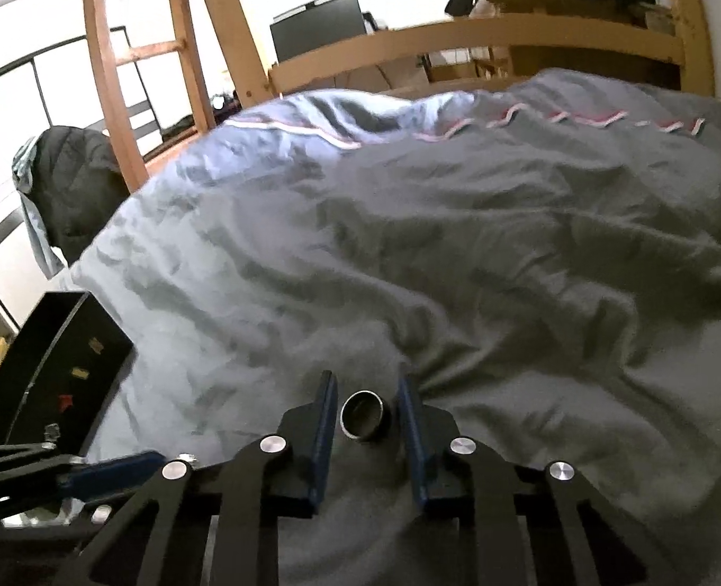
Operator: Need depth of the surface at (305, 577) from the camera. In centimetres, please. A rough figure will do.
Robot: approximately 8cm
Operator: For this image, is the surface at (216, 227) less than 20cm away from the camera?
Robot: no
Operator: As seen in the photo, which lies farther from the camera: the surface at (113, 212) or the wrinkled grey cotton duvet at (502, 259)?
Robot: the surface at (113, 212)
